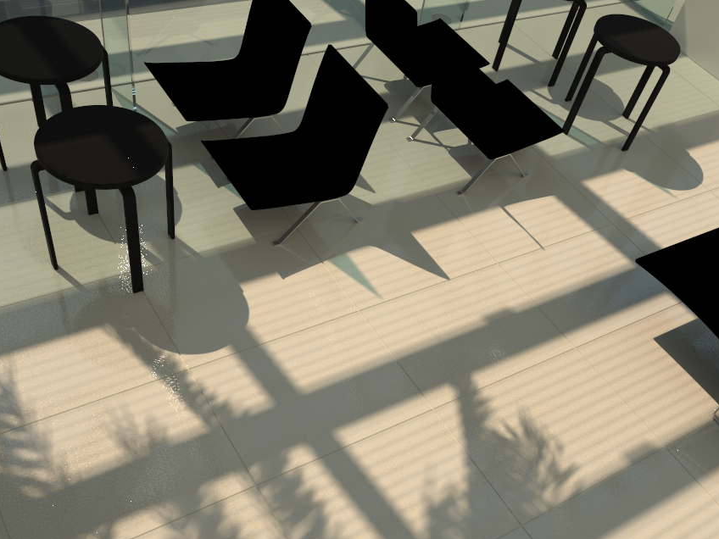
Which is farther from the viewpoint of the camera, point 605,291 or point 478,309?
point 605,291

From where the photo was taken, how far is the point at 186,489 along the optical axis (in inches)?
139

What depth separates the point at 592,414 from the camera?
4337 millimetres

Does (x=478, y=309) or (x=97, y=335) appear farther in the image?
(x=478, y=309)

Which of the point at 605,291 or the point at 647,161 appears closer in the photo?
the point at 605,291

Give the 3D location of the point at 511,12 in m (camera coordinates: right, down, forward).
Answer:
(1.27, -2.11, 6.69)

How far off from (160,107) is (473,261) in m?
2.59

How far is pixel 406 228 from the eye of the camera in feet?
17.2

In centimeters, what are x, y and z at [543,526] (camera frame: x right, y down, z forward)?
(97, 134, 373)

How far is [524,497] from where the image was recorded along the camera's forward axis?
383cm

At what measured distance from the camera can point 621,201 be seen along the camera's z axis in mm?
5933

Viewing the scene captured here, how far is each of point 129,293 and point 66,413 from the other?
35.6 inches

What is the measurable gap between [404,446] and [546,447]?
2.72ft

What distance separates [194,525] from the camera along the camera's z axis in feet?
11.2

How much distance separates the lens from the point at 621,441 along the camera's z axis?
4231 millimetres

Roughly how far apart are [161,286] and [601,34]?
3888 millimetres

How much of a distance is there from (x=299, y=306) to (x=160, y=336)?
86cm

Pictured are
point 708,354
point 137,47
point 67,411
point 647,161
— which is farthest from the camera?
point 647,161

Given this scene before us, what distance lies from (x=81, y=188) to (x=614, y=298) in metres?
3.61

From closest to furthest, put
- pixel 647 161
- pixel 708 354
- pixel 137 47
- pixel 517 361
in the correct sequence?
pixel 517 361 < pixel 708 354 < pixel 137 47 < pixel 647 161

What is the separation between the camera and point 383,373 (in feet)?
14.1

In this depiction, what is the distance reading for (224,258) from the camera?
4739mm

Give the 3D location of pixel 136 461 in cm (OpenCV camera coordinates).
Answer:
(-112, 96, 360)
